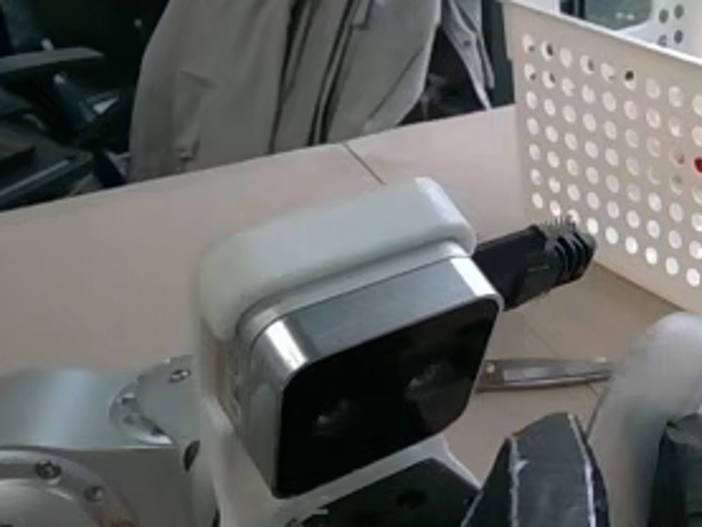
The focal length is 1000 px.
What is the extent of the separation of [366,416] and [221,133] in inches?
34.78

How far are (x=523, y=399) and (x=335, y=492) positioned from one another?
0.244m

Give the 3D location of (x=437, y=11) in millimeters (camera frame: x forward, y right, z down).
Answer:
(869, 75, -210)

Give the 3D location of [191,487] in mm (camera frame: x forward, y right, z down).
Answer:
(229, -36, 51)

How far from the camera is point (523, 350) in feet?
1.464

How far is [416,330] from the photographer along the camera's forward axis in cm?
16.0

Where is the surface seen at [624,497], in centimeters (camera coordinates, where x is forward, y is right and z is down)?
(9.2, 2.6, 2.3)

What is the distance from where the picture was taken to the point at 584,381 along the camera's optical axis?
42.2 cm

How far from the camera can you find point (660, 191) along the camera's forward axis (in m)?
0.464

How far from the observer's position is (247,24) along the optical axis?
1009 mm

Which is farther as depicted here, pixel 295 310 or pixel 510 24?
pixel 510 24

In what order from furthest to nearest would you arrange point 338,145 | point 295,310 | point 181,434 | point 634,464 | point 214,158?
point 214,158
point 338,145
point 181,434
point 295,310
point 634,464

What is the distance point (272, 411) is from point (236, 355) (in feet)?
0.037

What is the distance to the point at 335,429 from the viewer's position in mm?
168

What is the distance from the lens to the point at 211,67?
1.041m

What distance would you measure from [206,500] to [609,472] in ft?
0.481

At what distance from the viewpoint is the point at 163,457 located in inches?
8.96

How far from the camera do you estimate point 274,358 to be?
0.155 m

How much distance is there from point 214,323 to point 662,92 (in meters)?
0.330

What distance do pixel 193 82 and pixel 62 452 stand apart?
34.02 inches

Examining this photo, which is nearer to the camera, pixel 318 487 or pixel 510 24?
pixel 318 487

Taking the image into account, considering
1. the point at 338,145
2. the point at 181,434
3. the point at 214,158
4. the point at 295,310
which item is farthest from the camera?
the point at 214,158

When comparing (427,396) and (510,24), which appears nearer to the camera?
(427,396)
